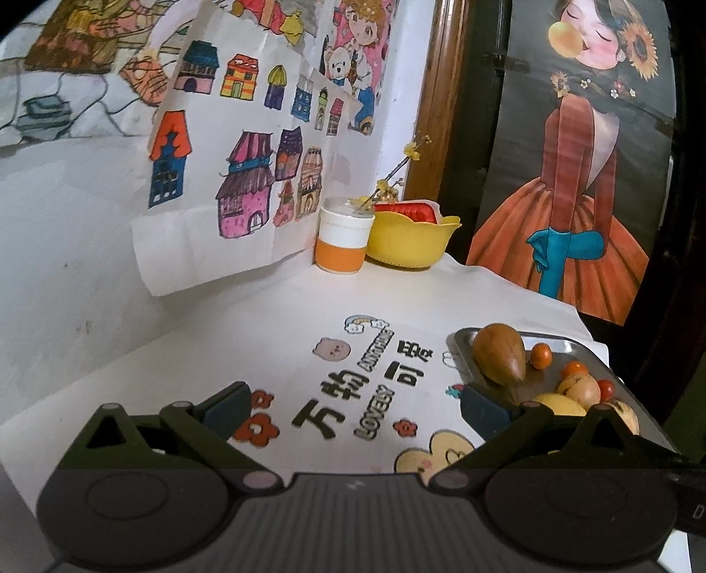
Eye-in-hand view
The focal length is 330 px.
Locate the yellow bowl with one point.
column 413, row 242
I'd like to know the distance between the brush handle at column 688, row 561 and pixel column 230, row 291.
I don't see any brush handle in this image.
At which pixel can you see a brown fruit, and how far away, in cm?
column 499, row 357, 28.0 cm
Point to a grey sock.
I can't tell, because I don't see any grey sock.
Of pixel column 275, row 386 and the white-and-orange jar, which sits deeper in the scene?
The white-and-orange jar sits farther back.
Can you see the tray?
yes
